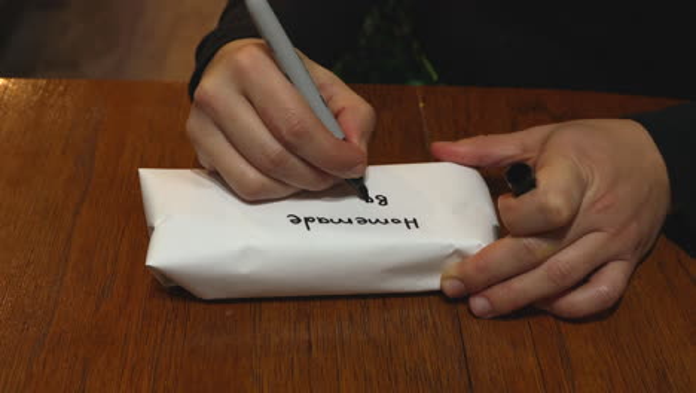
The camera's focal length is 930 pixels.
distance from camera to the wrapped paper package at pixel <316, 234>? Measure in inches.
Around 19.2 inches.
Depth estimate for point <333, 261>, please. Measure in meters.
Around 0.485 meters.
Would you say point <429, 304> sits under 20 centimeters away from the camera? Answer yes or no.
No.
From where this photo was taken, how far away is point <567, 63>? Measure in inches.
Around 27.8 inches.
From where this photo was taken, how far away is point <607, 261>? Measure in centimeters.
Around 51.6 centimeters.
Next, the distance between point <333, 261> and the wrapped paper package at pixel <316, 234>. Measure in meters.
Around 0.017 meters.
